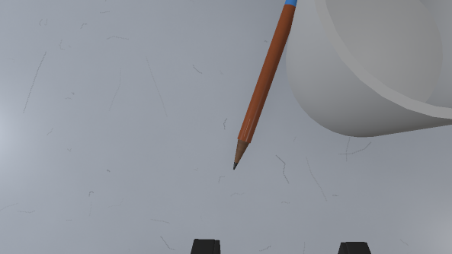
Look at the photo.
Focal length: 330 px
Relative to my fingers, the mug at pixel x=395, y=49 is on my right.
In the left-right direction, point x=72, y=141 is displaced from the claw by 0.12 m to the left.
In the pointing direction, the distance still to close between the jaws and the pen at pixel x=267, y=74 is 0.11 m.
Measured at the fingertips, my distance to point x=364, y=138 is 0.11 m.
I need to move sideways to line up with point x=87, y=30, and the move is 0.11 m to the left.
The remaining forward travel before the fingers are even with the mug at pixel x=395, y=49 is 0.12 m.
